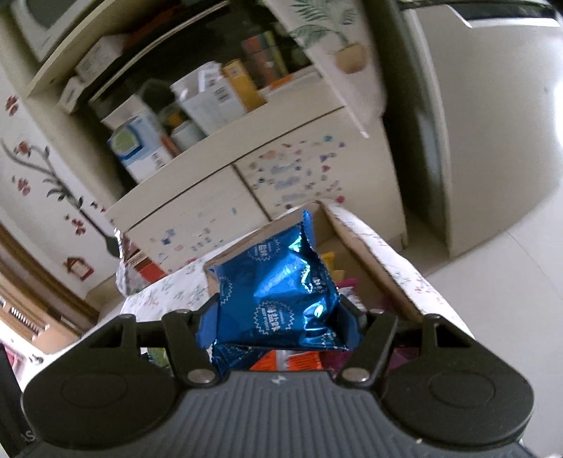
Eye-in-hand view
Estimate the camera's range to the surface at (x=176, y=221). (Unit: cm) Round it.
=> 46
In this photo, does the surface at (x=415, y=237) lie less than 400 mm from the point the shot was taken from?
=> No
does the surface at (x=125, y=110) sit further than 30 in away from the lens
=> No
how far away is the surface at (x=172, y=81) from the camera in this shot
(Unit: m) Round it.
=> 0.41
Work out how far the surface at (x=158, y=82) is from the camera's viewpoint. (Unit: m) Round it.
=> 0.41
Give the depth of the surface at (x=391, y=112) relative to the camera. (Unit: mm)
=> 483
